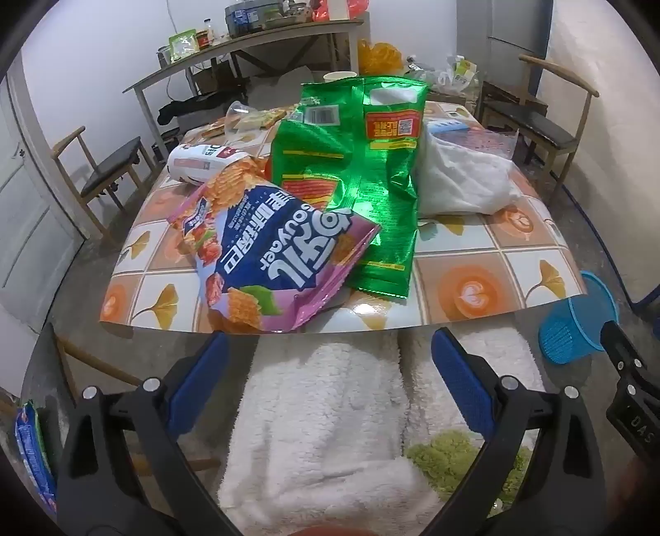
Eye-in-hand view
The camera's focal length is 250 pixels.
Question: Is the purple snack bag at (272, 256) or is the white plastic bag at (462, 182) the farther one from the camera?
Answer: white plastic bag

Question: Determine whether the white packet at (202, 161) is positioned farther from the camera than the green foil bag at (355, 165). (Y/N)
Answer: Y

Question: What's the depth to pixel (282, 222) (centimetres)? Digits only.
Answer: 17.6

